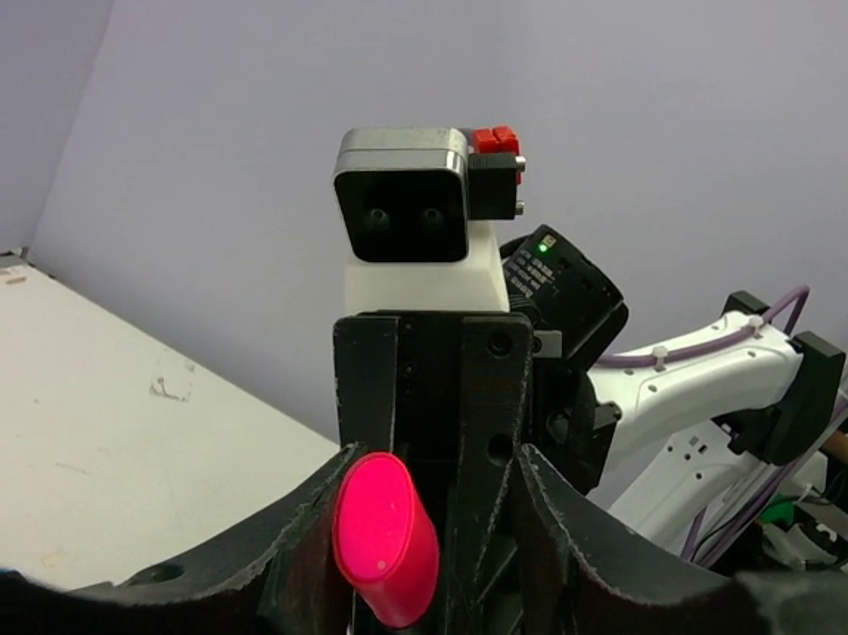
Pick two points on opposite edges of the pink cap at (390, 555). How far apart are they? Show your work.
True span ≈ 3.5 cm
Opposite edges: (350, 470), (419, 617)
Span in pixels = √((419 − 350)² + (617 − 470)²) = 162 px
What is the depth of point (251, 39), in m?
0.700
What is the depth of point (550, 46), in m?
0.676
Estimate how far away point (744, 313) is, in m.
0.447
